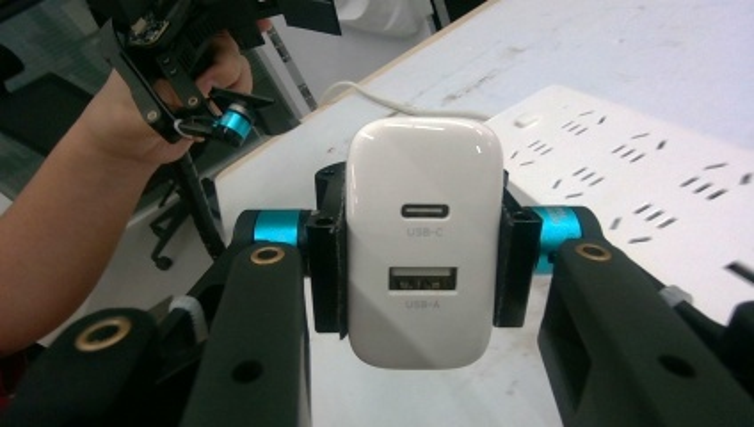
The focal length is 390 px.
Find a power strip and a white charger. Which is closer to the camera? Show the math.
Power strip: pixel (598, 157), depth ≈ 21.3 cm
White charger: pixel (425, 162), depth ≈ 8.6 cm
Comparison: 8.6 < 21.3
Closer to the camera: white charger
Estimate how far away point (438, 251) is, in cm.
8.8
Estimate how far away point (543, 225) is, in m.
0.091
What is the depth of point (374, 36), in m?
1.691
